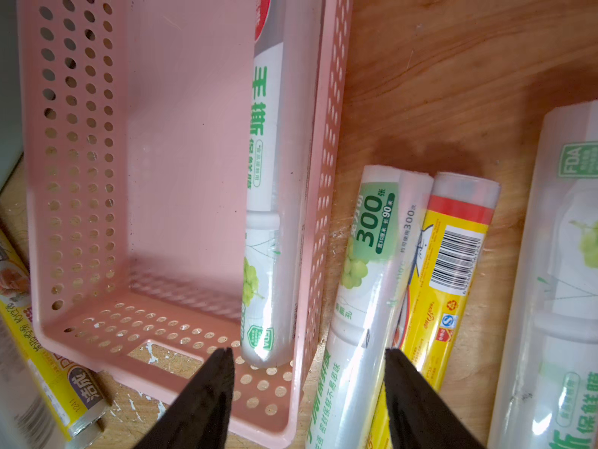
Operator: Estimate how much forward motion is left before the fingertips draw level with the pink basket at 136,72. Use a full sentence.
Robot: The pink basket at 136,72 lies ahead of the gripper tips, along the gripper axis, by 0.238 m.
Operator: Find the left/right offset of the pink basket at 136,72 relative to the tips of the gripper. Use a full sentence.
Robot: Lining my fingers up with the pink basket at 136,72 takes a sideways move of 0.188 m to the left.
